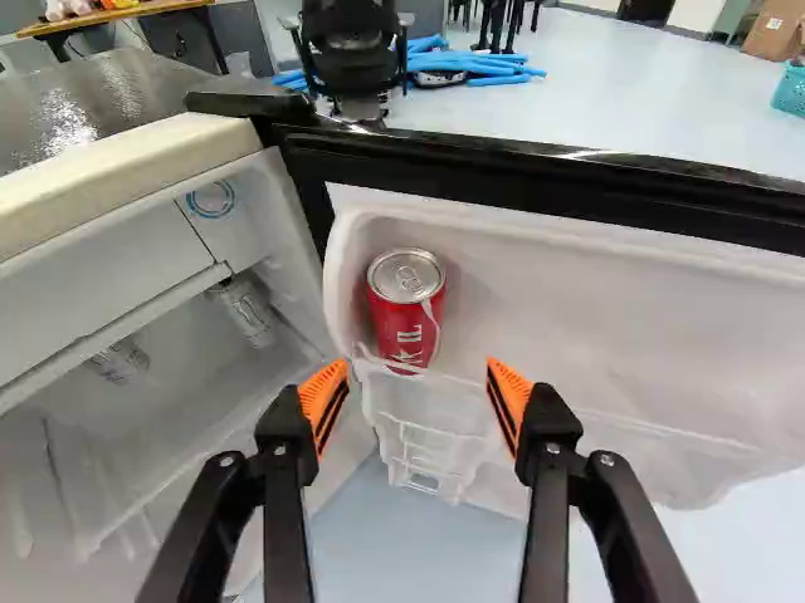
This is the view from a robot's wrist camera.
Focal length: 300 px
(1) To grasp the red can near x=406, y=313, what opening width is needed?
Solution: About 5.3 cm, judging by the image.
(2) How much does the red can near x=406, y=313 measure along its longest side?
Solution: Probably 9.3 cm.
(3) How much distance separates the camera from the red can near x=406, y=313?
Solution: Approximately 20.1 cm.
